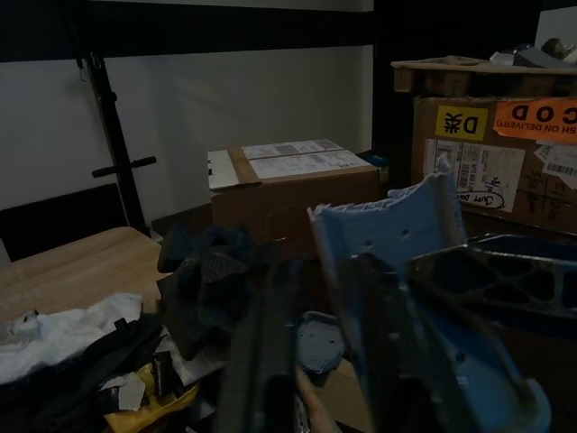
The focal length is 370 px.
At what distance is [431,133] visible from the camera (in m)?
0.587

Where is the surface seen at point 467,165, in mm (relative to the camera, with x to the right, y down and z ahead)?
(273, -76, 574)

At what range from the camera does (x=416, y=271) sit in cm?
11.6

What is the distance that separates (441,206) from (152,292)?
0.307 meters

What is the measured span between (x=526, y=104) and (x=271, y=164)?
0.360 meters

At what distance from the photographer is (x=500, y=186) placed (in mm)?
550

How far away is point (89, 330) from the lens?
24.6 centimetres

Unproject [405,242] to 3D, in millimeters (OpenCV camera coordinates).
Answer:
(39, 10, 127)

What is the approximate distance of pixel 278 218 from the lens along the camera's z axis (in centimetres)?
45.5

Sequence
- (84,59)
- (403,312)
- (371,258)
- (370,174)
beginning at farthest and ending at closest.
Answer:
1. (84,59)
2. (370,174)
3. (371,258)
4. (403,312)

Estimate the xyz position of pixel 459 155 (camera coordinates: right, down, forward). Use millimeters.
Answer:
(261, -92, 577)

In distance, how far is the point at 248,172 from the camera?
1.512 ft

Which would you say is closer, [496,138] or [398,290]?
[398,290]

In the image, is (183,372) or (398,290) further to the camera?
(183,372)

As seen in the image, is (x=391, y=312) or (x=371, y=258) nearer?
(x=391, y=312)

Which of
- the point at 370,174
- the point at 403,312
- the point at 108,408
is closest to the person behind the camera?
the point at 403,312

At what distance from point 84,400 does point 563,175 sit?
585 millimetres

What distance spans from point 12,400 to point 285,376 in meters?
0.226

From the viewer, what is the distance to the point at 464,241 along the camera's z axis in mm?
125

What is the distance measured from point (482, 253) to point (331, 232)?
4.6cm

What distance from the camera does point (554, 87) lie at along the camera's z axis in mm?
488

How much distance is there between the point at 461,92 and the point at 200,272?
20.00 inches

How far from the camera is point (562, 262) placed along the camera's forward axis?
0.366ft
